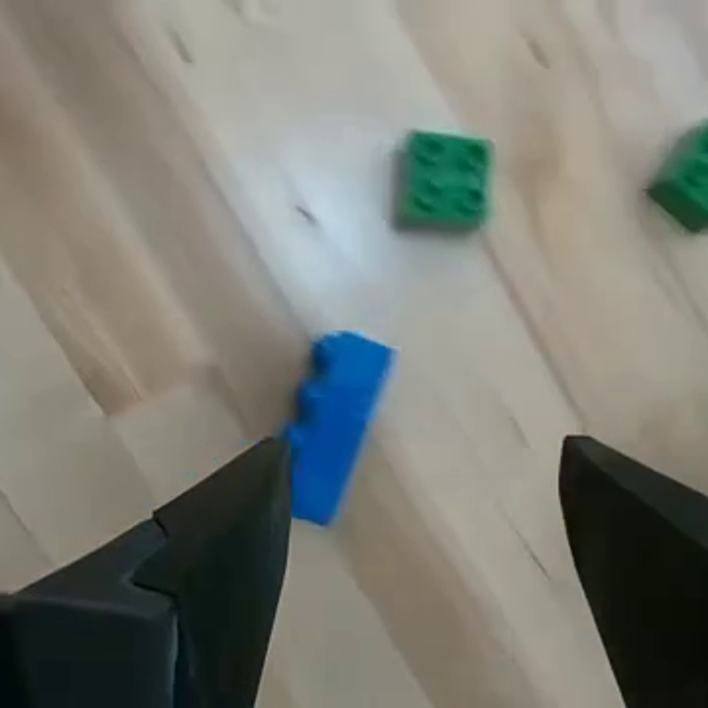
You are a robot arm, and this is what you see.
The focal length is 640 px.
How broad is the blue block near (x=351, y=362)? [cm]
2.4

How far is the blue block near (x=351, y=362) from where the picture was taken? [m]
0.217

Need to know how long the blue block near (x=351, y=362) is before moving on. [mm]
64

